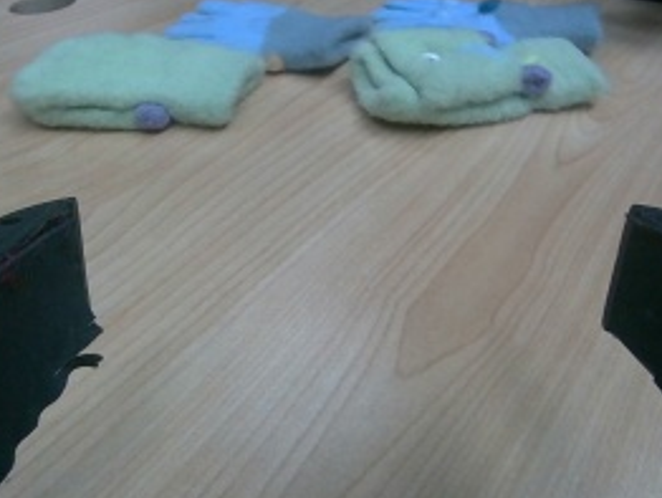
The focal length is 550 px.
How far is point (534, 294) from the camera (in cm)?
17.1
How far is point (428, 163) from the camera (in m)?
0.23
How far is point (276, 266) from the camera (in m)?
0.18
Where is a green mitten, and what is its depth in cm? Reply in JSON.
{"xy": [112, 82], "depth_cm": 26.0}
